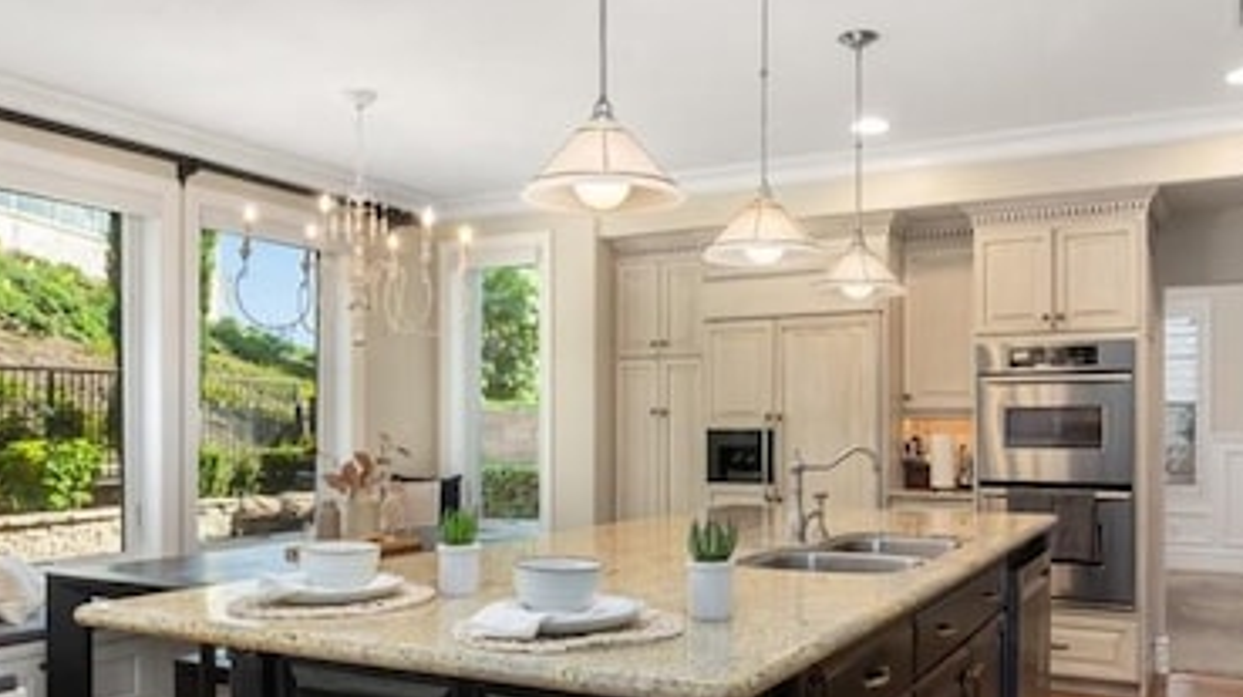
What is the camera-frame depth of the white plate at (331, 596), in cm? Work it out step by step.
Edge pixels: (260, 593), (403, 588)
True size across the line of sight ~ 27.8 cm
Size in pixels = sqrt((403 - 260)**2 + (593 - 588)**2) = 143 px
Focal length ~ 1060 px
Depth = focal length * true size / size in pixels = 1060 * 27.8 / 143 = 206.1 cm
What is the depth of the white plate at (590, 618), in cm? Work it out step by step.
Edge pixels: (539, 624), (644, 607)
True size across the line of sight ~ 18.1 cm
Size in pixels = sqrt((644 - 539)**2 + (624 - 607)**2) = 106 px
Depth = focal length * true size / size in pixels = 1060 * 18.1 / 106 = 181.0 cm
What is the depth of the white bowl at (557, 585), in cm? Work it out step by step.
Edge pixels: (514, 585), (599, 585)
True size across the line of sight ~ 14.7 cm
Size in pixels = 599 - 514 = 85 px
Depth = focal length * true size / size in pixels = 1060 * 14.7 / 85 = 183.3 cm
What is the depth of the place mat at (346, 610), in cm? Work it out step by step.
Edge pixels: (221, 609), (435, 595)
True size across the line of sight ~ 40.9 cm
Size in pixels = sqrt((435 - 221)**2 + (609 - 595)**2) = 214 px
Depth = focal length * true size / size in pixels = 1060 * 40.9 / 214 = 202.6 cm
